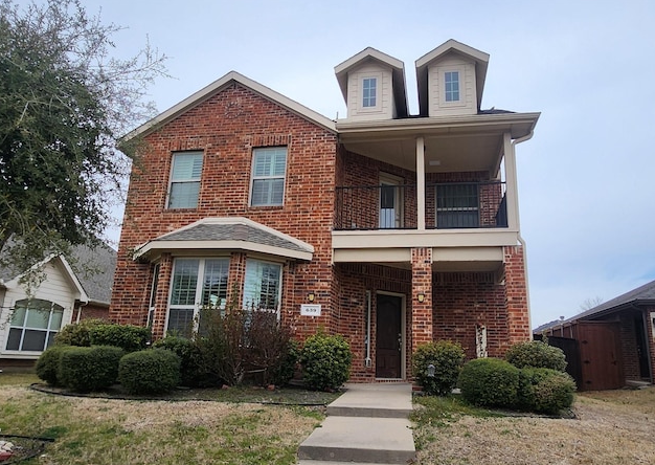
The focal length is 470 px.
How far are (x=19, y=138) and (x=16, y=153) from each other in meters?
0.18

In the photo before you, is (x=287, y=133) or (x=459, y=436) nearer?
(x=459, y=436)

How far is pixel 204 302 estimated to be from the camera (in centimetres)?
1003

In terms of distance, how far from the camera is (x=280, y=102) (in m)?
11.9

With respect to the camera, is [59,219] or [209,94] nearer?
[59,219]

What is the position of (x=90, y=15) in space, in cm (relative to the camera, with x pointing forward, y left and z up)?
(579, 294, 269)

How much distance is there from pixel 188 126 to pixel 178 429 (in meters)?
8.54

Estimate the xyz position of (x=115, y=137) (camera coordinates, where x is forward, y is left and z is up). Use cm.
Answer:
(596, 271, 121)

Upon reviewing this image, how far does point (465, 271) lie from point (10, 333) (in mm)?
13814

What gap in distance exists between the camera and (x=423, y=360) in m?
9.02

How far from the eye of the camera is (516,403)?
25.1 ft

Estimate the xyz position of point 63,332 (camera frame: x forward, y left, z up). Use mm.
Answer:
(10143, 5749, -2175)

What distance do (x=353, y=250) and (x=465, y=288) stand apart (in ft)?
12.0

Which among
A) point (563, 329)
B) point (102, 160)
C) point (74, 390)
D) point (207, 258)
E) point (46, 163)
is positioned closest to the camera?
point (46, 163)

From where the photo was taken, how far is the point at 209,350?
8743 millimetres

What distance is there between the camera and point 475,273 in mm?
12437

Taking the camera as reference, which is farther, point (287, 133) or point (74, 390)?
point (287, 133)

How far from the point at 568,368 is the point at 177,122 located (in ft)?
43.4

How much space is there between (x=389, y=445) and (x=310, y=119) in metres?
8.29

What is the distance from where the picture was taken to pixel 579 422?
6927 millimetres

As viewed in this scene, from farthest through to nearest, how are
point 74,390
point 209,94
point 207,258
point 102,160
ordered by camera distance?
1. point 209,94
2. point 207,258
3. point 74,390
4. point 102,160

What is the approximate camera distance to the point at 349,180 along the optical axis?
484 inches

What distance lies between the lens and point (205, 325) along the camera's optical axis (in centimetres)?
914
